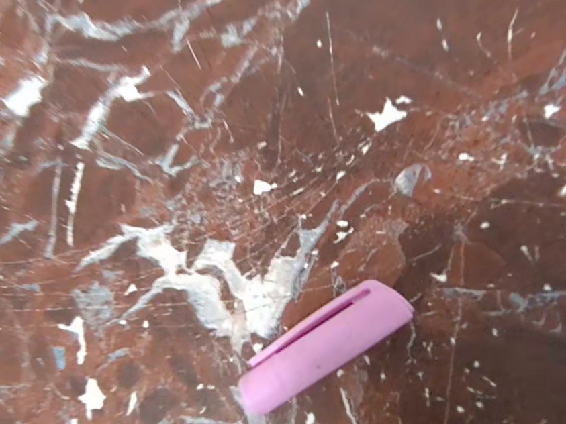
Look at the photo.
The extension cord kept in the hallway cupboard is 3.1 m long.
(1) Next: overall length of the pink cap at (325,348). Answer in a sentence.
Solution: The length of the pink cap at (325,348) is about 0.058 m.
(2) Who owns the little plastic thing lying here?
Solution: I can't tell who owns it from the photo.
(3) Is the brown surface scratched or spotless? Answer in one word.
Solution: Scratched
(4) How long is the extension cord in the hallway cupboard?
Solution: It's 3.1 m long.
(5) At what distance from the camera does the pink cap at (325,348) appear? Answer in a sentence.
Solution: From the look of it, the pink cap at (325,348) is 0.140 m from the camera.
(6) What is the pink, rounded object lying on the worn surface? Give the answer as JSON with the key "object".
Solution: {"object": "pen cap"}
